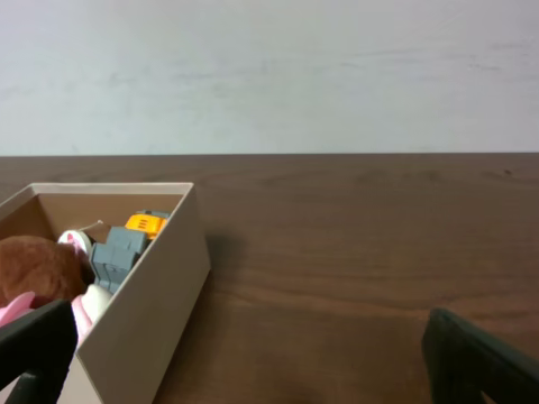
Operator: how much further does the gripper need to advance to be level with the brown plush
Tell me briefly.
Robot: About 16.7 centimeters along the axis.
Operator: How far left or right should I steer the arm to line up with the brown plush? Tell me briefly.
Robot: Close to 17.5 centimeters to the left.
